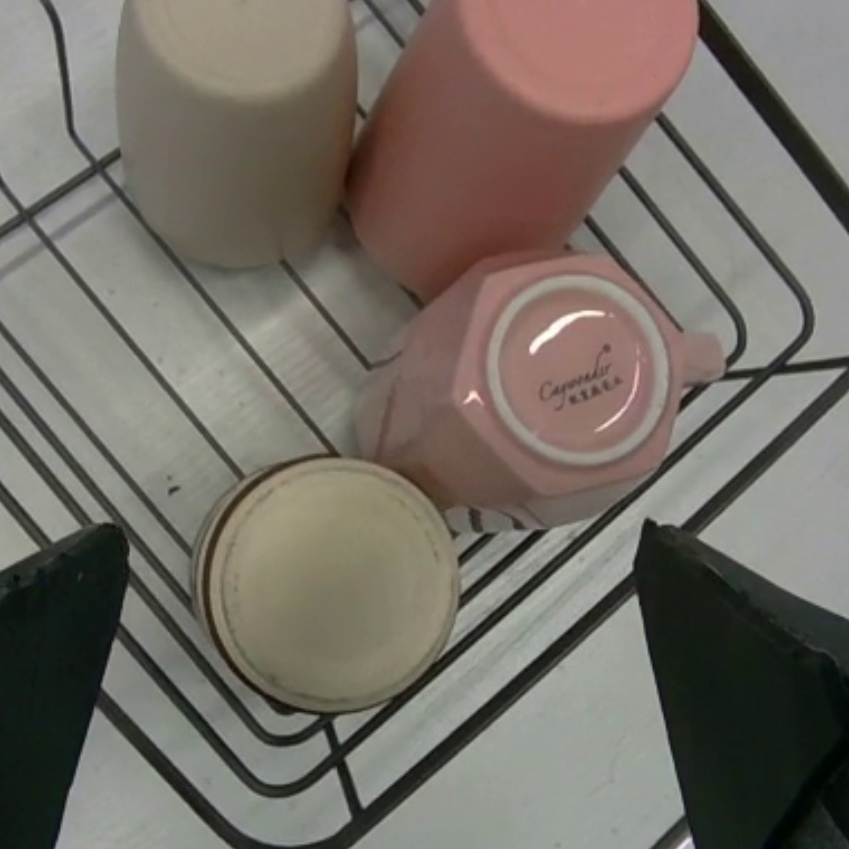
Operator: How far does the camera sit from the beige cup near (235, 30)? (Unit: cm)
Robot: 21.0 centimetres
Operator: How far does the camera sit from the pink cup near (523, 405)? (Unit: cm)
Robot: 21.1 centimetres
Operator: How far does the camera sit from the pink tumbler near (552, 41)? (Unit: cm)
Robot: 19.9 centimetres
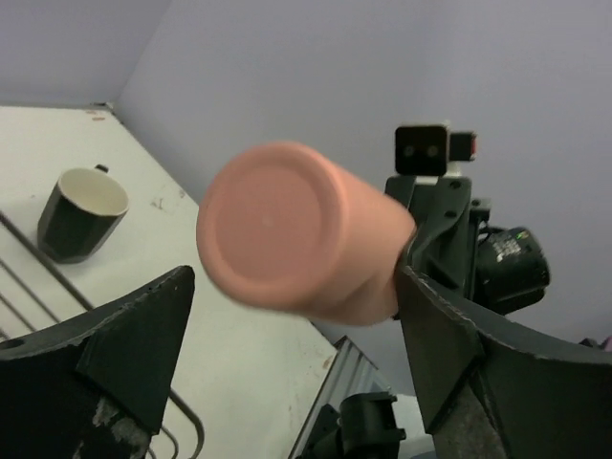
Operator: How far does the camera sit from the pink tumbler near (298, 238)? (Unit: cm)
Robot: 13.1 centimetres
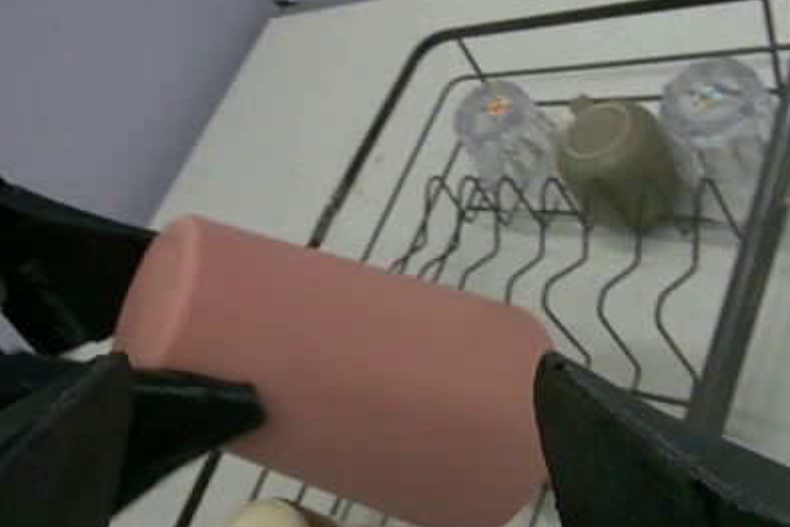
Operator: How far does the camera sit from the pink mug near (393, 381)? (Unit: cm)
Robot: 23.1 centimetres
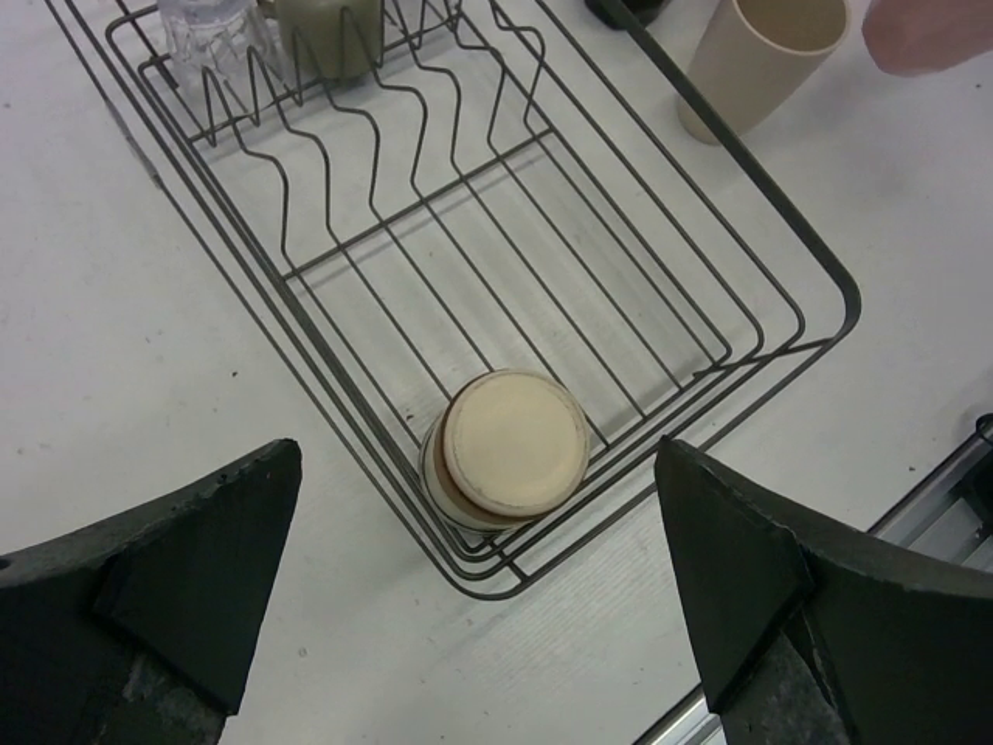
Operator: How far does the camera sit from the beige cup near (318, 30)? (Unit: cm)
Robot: 35.6 centimetres
